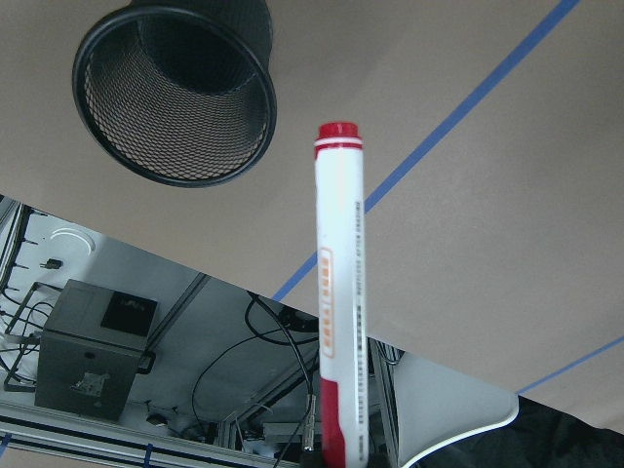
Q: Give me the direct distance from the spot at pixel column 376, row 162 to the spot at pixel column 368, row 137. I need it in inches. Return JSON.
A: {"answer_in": 1.0}
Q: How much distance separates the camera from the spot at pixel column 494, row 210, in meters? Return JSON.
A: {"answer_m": 0.399}
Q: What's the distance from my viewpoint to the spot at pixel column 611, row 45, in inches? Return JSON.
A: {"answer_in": 11.8}
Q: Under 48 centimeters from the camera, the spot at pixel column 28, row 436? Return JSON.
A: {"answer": false}
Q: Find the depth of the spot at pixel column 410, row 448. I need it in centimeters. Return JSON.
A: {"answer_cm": 105.9}
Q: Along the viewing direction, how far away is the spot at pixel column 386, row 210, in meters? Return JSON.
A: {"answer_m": 0.393}
